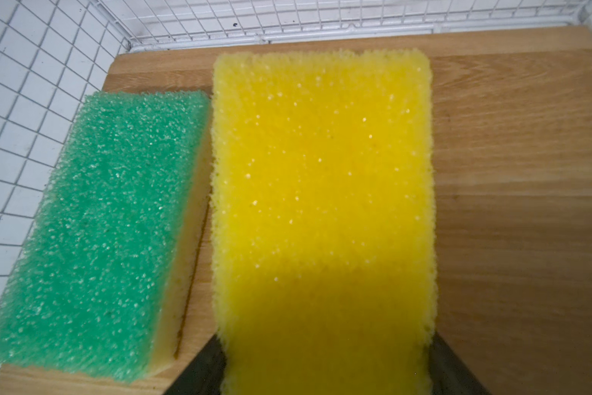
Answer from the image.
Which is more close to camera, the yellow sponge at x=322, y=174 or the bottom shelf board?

Closer: the yellow sponge

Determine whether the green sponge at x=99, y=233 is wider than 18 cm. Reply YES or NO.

NO

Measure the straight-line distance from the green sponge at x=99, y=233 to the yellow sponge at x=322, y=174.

Straight line: 10.6 cm.

